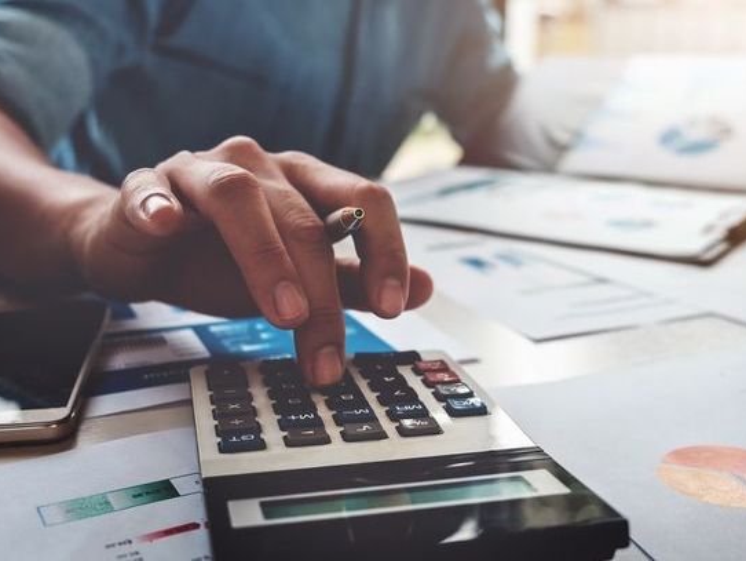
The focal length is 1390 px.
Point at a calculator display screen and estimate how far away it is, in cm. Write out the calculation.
Position in the image: (401, 498)
Edges: (263, 509), (533, 487)
Size in pixels = √((533 - 263)² + (509 - 487)²) = 271 px
True size ≈ 9.4 cm
Distance = focal length × true size / size in pixels = 1390 × 9.4 / 271 = 48.2 cm
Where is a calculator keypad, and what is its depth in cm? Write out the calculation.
Position in the image: (337, 401)
Edges: (214, 407), (475, 396)
Size in pixels = √((475 - 214)² + (407 - 396)²) = 261 px
True size ≈ 10.5 cm
Distance = focal length × true size / size in pixels = 1390 × 10.5 / 261 = 55.9 cm
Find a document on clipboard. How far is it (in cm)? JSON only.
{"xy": [587, 211], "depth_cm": 99.2}
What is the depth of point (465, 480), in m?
0.50
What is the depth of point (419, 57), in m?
1.25
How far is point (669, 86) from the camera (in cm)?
120.4
